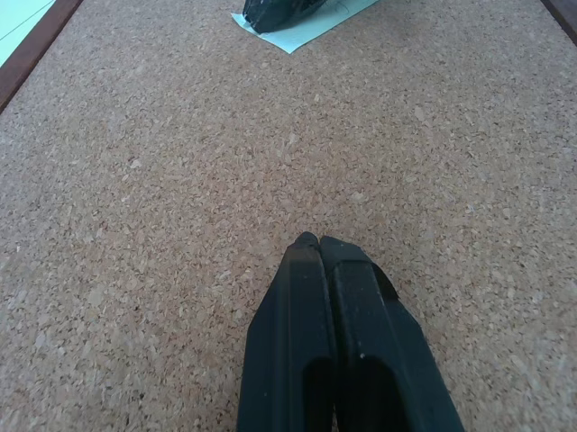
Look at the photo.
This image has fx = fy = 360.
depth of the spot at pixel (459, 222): 10.8 cm
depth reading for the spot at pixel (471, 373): 8.5 cm
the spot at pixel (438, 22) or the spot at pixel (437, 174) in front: The spot at pixel (437, 174)
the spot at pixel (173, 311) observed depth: 10.1 cm
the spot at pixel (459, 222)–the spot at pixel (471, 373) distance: 4.4 cm
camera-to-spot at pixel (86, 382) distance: 9.3 cm
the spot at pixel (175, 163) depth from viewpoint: 13.5 cm
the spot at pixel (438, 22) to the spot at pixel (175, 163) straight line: 14.1 cm
